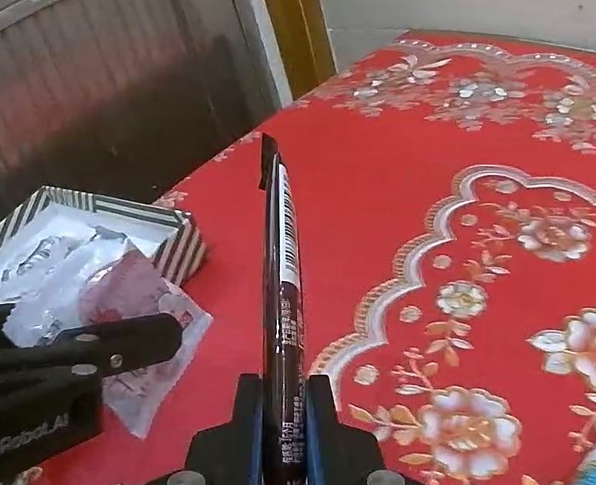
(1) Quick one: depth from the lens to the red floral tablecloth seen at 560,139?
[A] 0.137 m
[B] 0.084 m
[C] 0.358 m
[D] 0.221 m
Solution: C
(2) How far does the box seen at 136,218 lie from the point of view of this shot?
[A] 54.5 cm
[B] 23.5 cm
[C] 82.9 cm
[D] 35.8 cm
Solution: D
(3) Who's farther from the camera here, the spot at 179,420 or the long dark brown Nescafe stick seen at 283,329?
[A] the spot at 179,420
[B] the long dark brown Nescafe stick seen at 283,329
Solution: A
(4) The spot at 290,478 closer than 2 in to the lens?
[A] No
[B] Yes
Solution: A
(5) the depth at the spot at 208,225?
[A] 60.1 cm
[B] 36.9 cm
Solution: B
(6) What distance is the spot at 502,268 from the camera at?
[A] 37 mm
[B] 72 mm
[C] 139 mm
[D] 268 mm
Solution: D
